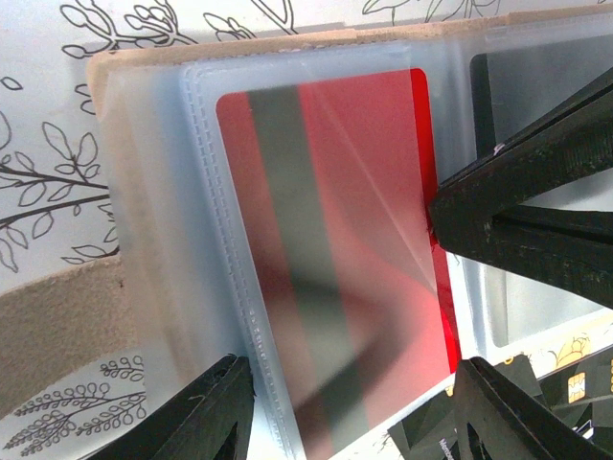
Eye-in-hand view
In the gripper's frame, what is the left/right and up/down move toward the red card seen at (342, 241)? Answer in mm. Move the gripper 3 millimetres to the left and 27 millimetres up.
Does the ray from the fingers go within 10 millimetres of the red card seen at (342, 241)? Nope.
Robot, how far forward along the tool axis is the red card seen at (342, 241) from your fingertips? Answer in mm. The red card seen at (342, 241): 17 millimetres.
